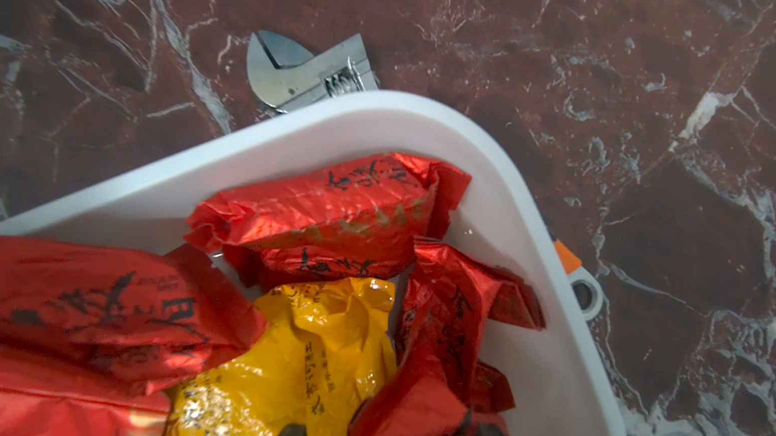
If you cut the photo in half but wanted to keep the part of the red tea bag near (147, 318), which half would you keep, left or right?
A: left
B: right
A
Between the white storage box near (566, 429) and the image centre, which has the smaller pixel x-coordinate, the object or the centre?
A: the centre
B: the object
A
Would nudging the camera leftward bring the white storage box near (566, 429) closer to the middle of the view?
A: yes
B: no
B
